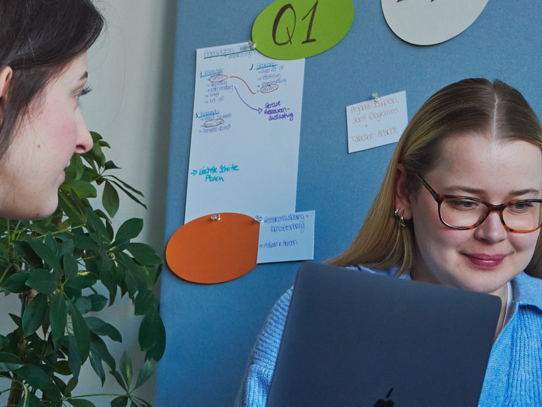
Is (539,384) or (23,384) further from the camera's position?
(23,384)

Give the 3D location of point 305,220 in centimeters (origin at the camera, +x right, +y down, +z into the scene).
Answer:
(7, 4, 190)

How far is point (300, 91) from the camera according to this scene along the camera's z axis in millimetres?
1959

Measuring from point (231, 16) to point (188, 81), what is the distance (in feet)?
0.60

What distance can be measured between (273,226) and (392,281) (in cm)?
115

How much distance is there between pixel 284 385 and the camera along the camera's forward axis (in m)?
0.73

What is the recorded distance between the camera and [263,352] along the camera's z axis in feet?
4.63

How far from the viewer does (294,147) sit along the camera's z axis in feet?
6.40

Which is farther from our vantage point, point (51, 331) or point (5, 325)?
point (5, 325)

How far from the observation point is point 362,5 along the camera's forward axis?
1907mm

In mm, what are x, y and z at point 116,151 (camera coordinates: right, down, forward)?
(-399, -133, 2286)

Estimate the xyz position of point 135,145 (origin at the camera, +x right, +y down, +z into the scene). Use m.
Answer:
(-0.35, -0.15, 2.26)

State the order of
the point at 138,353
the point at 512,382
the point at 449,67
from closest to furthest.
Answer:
1. the point at 512,382
2. the point at 449,67
3. the point at 138,353

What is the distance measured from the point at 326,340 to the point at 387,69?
1.20 metres

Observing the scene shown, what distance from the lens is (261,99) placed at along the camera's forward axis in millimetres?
2001

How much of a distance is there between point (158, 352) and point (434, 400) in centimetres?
116

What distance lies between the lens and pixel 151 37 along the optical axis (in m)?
2.26

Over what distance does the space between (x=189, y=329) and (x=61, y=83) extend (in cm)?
98

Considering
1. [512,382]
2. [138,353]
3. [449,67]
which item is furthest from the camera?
[138,353]

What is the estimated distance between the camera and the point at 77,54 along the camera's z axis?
3.80 feet

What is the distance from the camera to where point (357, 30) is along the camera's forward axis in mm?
1906

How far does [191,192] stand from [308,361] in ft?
4.42

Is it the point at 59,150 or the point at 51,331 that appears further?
the point at 51,331
